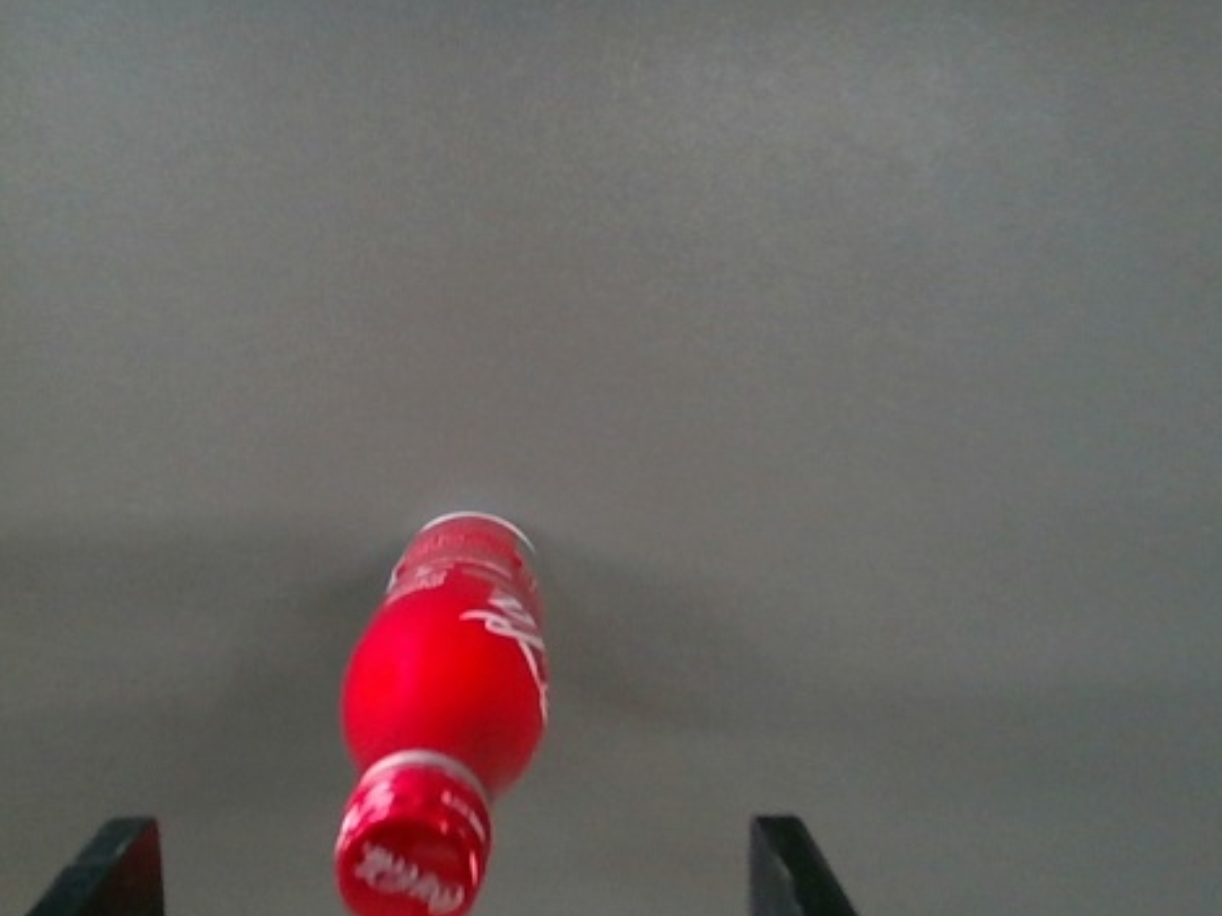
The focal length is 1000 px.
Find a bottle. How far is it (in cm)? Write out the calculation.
Position in the image: (447, 678)
Endpoints: (344, 721), (541, 731)
Apparent size = √((541 - 344)² + (731 - 721)²) = 197 px
Real size ≈ 4.3 cm
Distance = focal length × real size / apparent size = 1000 × 4.3 / 197 = 21.8 cm
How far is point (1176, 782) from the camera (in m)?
0.366
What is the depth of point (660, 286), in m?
0.336
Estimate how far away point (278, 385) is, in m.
0.342
